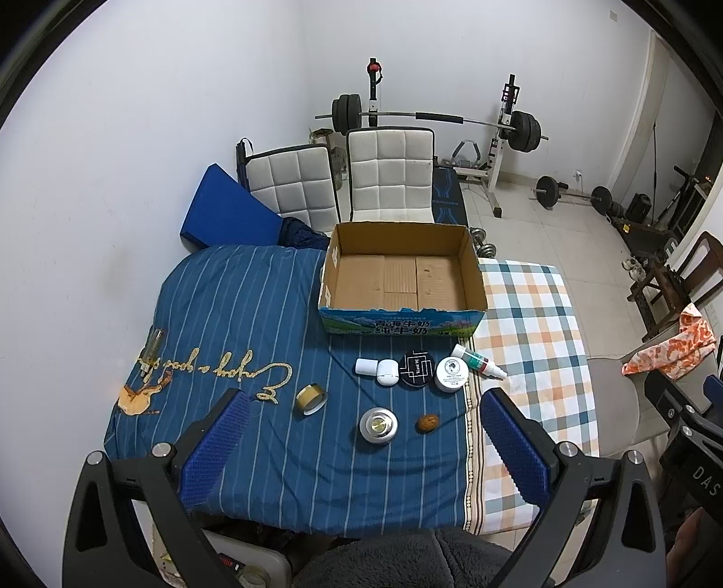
Please report the distance between the lens and the blue striped cloth located at (235,317).

approx. 59.4cm

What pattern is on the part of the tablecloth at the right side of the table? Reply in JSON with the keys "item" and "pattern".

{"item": "tablecloth", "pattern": "checkered"}

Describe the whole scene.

A table covered with a blue striped and checkered cloth holds an open cardboard box and several small items, with gripper jaws reaching in from the bottom of the view. Behind the table are two chairs with white padded backs. Further back, a barbell rests on a rack on a tiled floor next to white walls.

Report the depth value at the tape roll located at (311,399).

approx. 47.7cm

Depth reading at the point located at (378,425)?

approx. 43.9cm

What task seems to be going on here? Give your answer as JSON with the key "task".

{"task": "picking up small items from the table, probably to put them in the open cardboard box"}

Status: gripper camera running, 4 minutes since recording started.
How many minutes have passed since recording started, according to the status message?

It has been 4 minutes since recording started.

